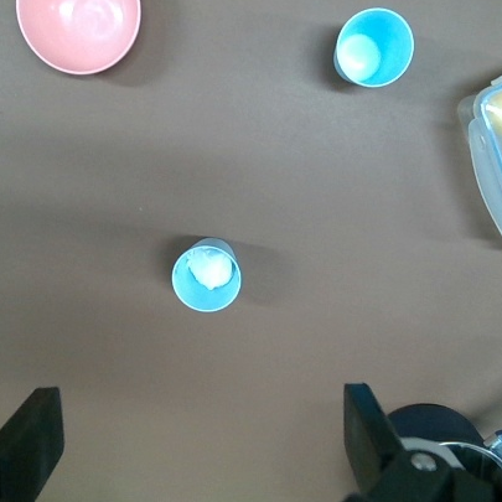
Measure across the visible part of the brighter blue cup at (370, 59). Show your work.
Physical span: about 8.5 cm
Edges: (362, 86), (387, 9)
Span in pixels = sqrt((387 - 362)^2 + (86 - 9)^2) = 81 px
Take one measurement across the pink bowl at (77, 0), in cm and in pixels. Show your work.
Physical span: about 13.1 cm
Edges: (16, 7), (140, 7)
Span in pixels = 140 - 16 = 124 px
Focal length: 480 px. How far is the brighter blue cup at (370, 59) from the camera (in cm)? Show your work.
Depth = focal length * physical span / span in pixels = 480 * 8.5 / 81 = 50.4 cm
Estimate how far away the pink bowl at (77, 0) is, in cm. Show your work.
Depth = focal length * physical span / span in pixels = 480 * 13.1 / 124 = 50.7 cm
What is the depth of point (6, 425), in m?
0.124
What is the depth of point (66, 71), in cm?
52.4
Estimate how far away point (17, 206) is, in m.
0.605
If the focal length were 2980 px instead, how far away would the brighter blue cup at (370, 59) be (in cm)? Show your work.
Depth = focal length * physical span / span in pixels = 2980 * 8.5 / 81 = 312.7 cm
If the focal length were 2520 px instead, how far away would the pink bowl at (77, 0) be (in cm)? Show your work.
Depth = focal length * physical span / span in pixels = 2520 * 13.1 / 124 = 266.2 cm
